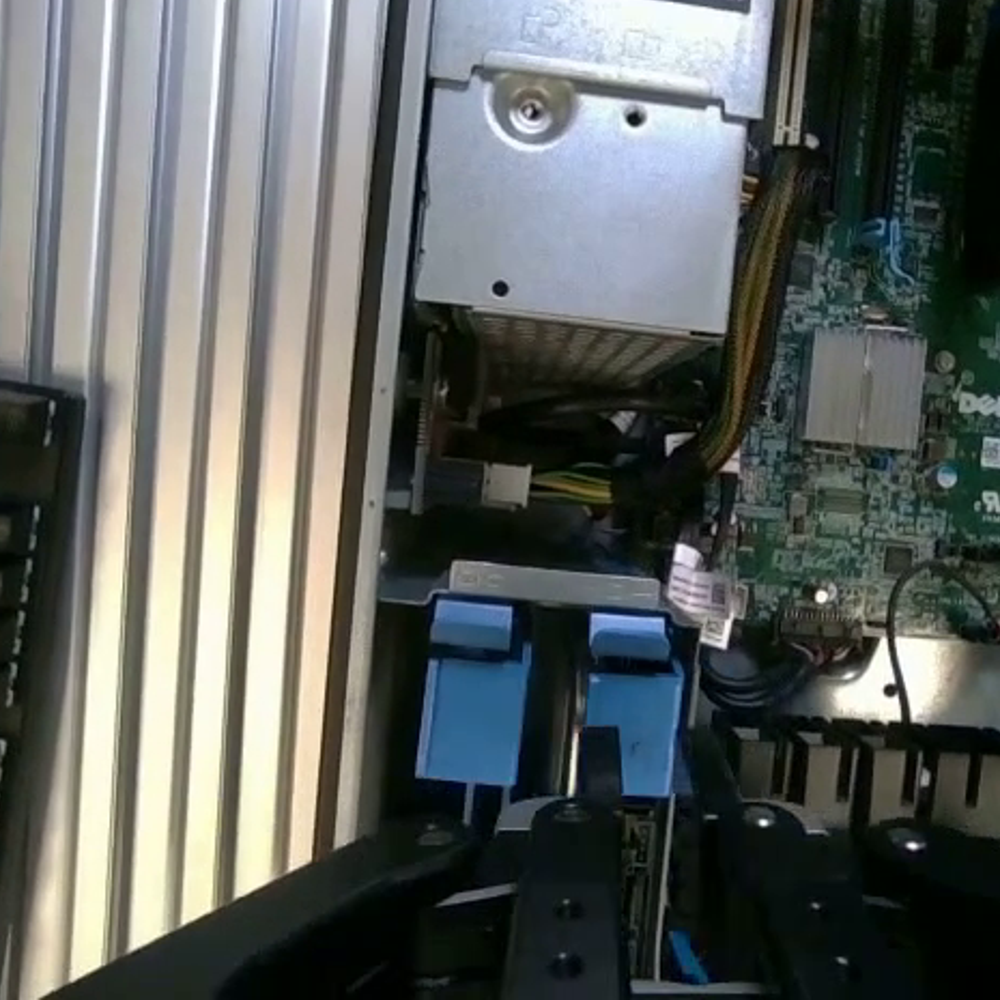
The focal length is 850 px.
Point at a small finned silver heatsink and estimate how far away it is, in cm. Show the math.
Pixel: (861, 388)
Edges: (856, 447), (868, 327)
Apparent size = √((868 - 856)² + (447 - 327)²) = 121 px
Physical size ≈ 4.5 cm
Distance from the camera = focal length · physical size / apparent size = 850 · 4.5 / 121 = 31.6 cm
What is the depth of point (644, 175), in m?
0.167
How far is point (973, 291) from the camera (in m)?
0.303
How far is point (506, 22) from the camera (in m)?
0.163
